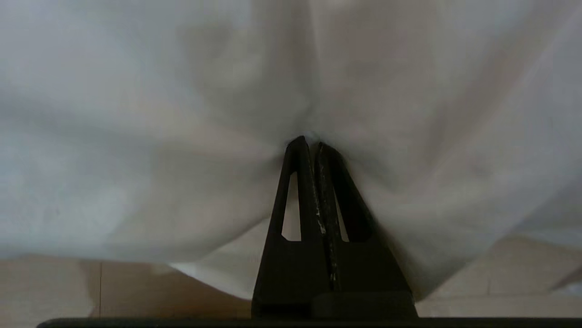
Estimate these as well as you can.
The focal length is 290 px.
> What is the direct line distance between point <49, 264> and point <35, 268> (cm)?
3.5 cm
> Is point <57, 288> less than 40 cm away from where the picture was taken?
no
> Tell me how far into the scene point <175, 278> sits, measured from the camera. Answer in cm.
57.2 cm
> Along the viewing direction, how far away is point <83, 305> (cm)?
57.7 cm
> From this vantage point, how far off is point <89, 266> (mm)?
583 mm
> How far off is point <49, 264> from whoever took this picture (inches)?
23.5 in
